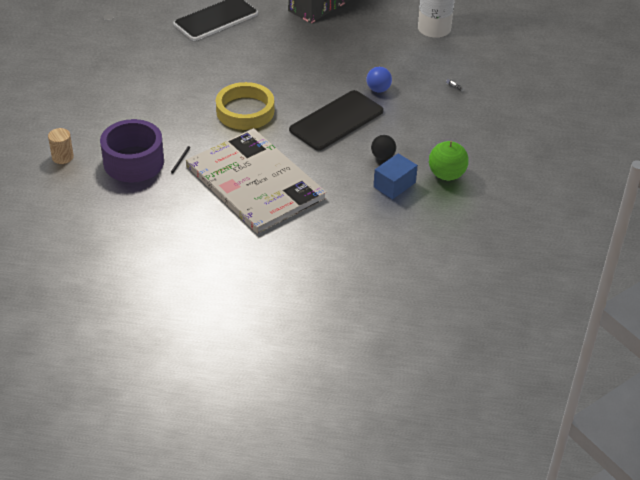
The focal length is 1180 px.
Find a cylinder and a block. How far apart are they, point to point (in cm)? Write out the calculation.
Cylinder: pixel (60, 145), depth ~ 181.5 cm
Block: pixel (395, 176), depth ~ 178.2 cm
Offset in the image plane ~ 51.5 cm
Depth offset = 181.5 - 178.2 = 3.3 cm
Total distance = sqrt(offset in the image plane**2 + depth offset**2) = sqrt(51.5**2 + 3.3**2) = 51.6 cm
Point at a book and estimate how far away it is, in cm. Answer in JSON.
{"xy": [256, 180], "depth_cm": 180.4}
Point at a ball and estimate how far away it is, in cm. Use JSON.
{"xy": [379, 79], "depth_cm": 195.9}
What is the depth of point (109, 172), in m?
1.818
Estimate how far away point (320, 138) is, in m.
1.887
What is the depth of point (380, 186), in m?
1.804
